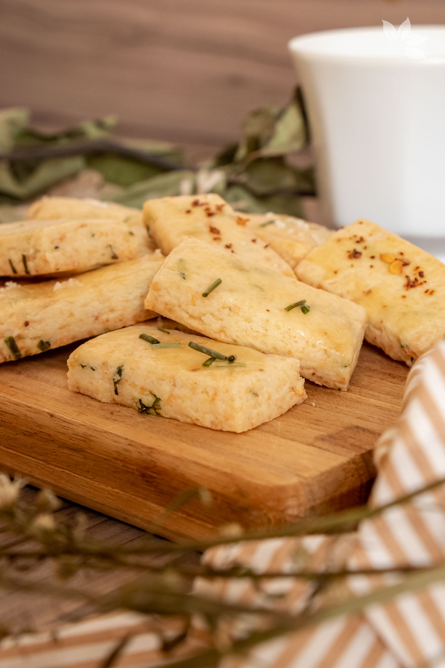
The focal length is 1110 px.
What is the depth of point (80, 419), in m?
0.286
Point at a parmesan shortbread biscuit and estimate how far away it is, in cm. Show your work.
Position in the image: (186, 379)
Opposite edges: (68, 360), (304, 397)
Apparent span = √((304 - 68)² + (397 - 360)²) = 239 px
True span ≈ 6.2 cm
Distance = focal length · true span / apparent span = 1110 · 6.2 / 239 = 28.8 cm
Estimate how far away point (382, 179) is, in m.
0.374
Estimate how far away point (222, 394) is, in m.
0.279
